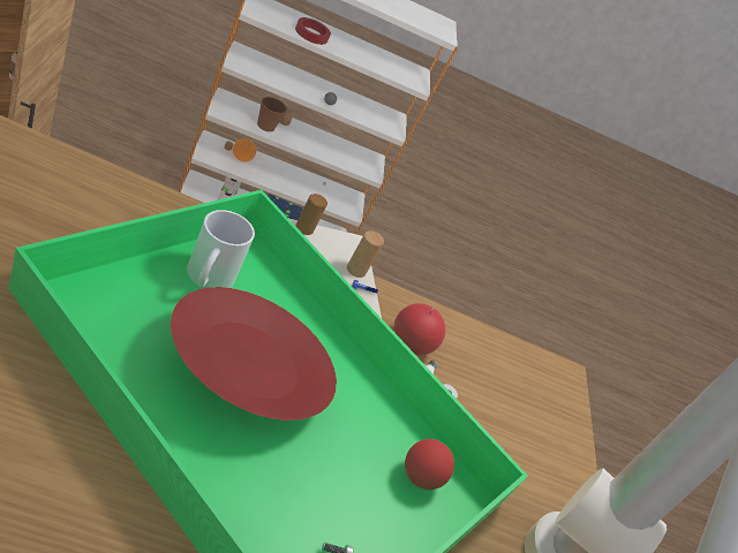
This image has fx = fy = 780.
pixel x=401, y=522 camera distance: 39 inches.
the plate at x=253, y=353 camera distance: 42 inches.
pixel x=429, y=442 camera distance: 41 inches.
the ball at x=429, y=464 camera distance: 40 inches.
pixel x=388, y=499 camera distance: 40 inches.
the cylinder at x=311, y=213 camera distance: 52 inches.
